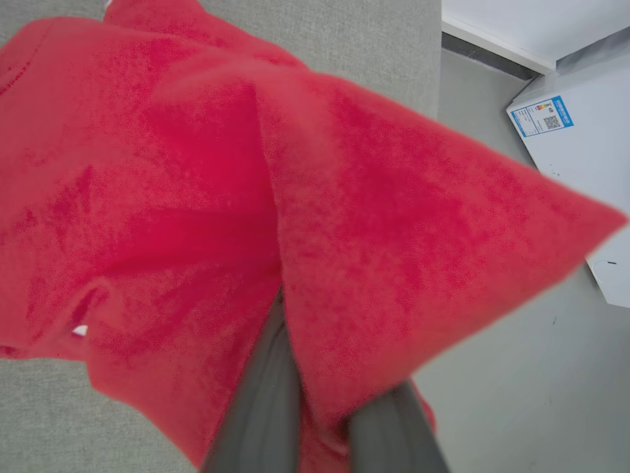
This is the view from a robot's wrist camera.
Query: the spot at pixel (x=133, y=237) further from lens than the spot at pixel (x=547, y=132)
Result: Nope.
Query: What's the distance from my viewpoint to the spot at pixel (x=273, y=36)? Roughly is fine. Say it as you would aloud.
Result: Nineteen centimetres.
Query: Please tell me whether the spot at pixel (x=393, y=50) or the spot at pixel (x=163, y=238) is farther from the camera.
Result: The spot at pixel (x=393, y=50).
Query: How far off is the spot at pixel (x=617, y=286) from whoever took this picture? Roughly is fine. Say it as you would aloud.
Result: Eighty centimetres.
Query: Say the depth of the spot at pixel (x=596, y=23). Roughly is fine. Say it as you would aloud.
Result: Fifty-six centimetres.
